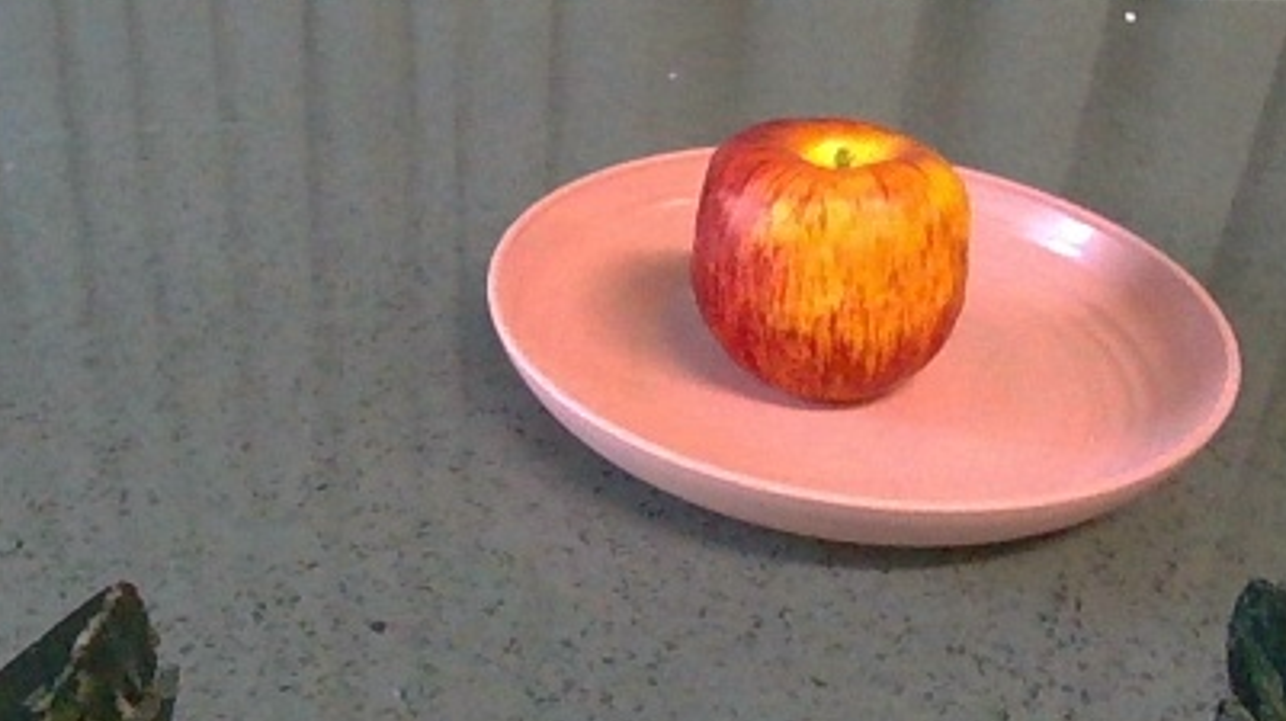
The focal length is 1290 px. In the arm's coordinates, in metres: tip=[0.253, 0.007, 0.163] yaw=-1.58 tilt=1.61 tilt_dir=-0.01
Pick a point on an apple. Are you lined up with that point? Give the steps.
Apple: pixel (829, 261)
Spot straight below the gripper: below the image
Gap right in the image ≈ 0.057 m
Gap up in the image ≈ 0.194 m
Image right, in the arm's axes = (cos(yaw), sin(yaw)) = (cos(-1.58), sin(-1.58)) = (-0.009, -1.000)
Image up, in the arm's axes = (-sin(yaw), cos(yaw)) = (1.000, -0.009)
Move = gap right × image right + gap up × image up = 0.057 × (-0.009, -1.000) + 0.194 × (1.000, -0.009) = (0.193, -0.059) m
Target = tip + move = (0.253, 0.007) + (0.193, -0.059) = (0.446, -0.052) m
Length of the move = √(0.193² + (-0.059)²) = 0.202 m
Lined up (within 0.02 m)? 0.202 ≥ 0.02, so no
